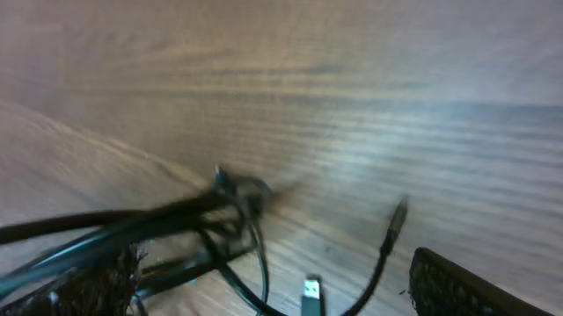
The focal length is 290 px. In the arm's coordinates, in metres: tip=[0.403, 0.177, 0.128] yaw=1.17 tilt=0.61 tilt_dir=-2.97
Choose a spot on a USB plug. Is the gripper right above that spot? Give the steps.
USB plug: pixel (310, 294)
Going straight down, the gripper lands at: (341, 214)
Offset right in the picture ≈ -0.024 m
Offset up in the picture ≈ -0.063 m
Picture right, in the arm's axes = (cos(yaw), sin(yaw)) = (cos(1.17), sin(1.17)) = (0.390, 0.921)
Picture up, in the arm's axes = (-sin(yaw), cos(yaw)) = (-0.921, 0.390)
Move = offset right * picture right + offset up * picture up = -0.024 * (0.390, 0.921) + (-0.063) * (-0.921, 0.390) = (0.049, -0.047) m
New position = tip + move = (0.403, 0.177) + (0.049, -0.047) = (0.452, 0.130) m
Length of the move = sqrt(0.049^2 + (-0.047)^2) = 0.068 m
Lined up (within 0.02 m)? 0.068 >= 0.02, so no
